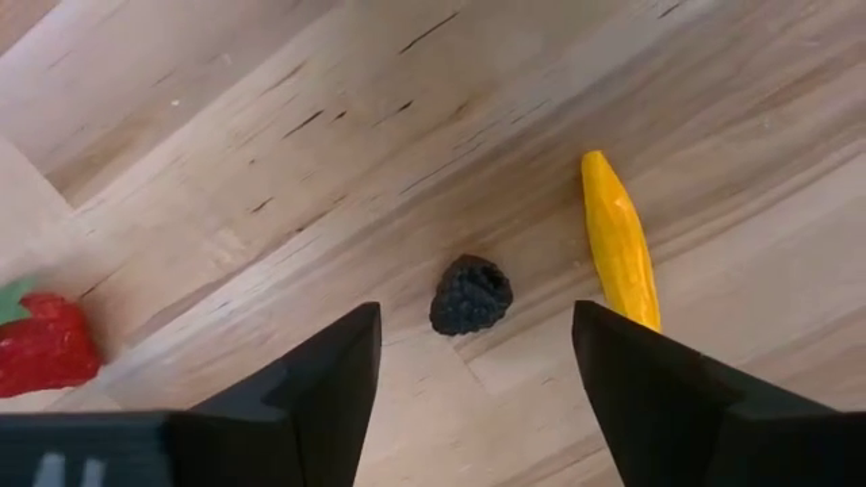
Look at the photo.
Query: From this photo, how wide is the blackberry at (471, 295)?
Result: Around 2.1 cm.
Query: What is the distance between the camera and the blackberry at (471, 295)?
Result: Around 13.0 cm.
